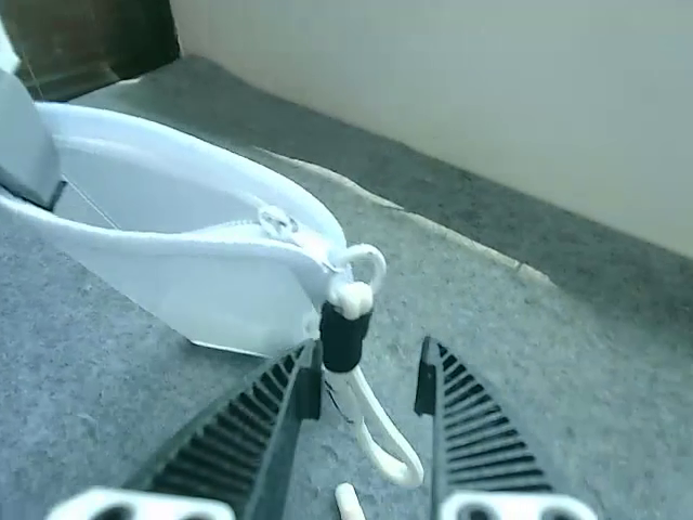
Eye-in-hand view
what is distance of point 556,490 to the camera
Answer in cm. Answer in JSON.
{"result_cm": 7.8}

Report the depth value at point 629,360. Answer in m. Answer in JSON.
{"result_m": 0.338}

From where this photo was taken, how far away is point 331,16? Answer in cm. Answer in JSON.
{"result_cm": 48.9}

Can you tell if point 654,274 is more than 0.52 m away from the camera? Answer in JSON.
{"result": false}

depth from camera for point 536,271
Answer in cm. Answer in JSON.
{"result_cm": 39.6}

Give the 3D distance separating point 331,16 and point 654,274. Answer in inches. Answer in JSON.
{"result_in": 14.9}

